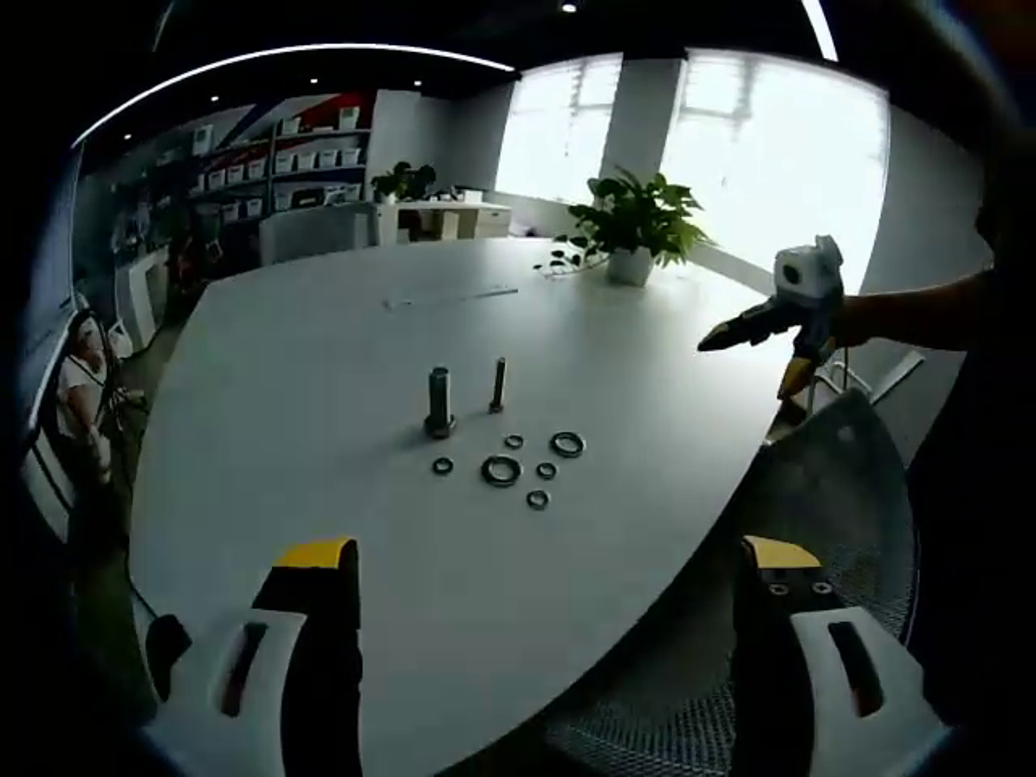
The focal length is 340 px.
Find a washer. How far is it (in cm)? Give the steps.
Location: (501, 473)
Edges: (481, 471), (522, 471)
Span in pixels = 522 - 481 = 41 px
Real span ≈ 3.5 cm
Distance = focal length * real span / span in pixels = 340 * 3.5 / 41 = 29.0 cm
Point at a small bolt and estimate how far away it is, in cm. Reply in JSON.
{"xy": [497, 384], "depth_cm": 36.0}
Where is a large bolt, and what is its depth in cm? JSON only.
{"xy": [439, 402], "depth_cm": 30.5}
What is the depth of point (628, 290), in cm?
80.5
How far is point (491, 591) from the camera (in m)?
0.203
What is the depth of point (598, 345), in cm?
52.0
